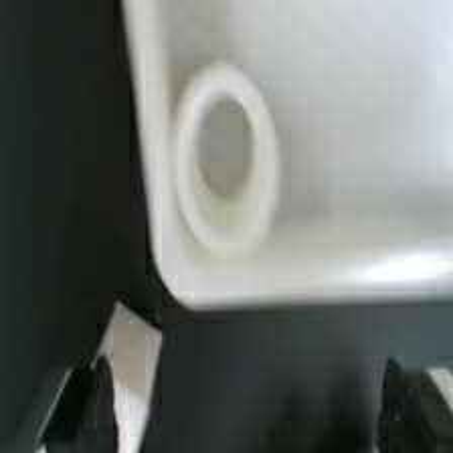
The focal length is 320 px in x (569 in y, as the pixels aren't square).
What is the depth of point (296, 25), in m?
0.126
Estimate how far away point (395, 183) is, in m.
0.136
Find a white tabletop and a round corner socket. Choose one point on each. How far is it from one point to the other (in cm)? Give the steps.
White tabletop: at (324, 122), depth ≈ 13.2 cm
Round corner socket: at (223, 158), depth ≈ 13.2 cm
Offset in the image plane ≈ 4.2 cm
Depth offset = 13.2 − 13.2 = 0.0 cm
Straight-line distance = √(offset in the image plane² + depth offset²) = √(4.2² + 0.0²) = 4.2 cm
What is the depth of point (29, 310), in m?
0.142
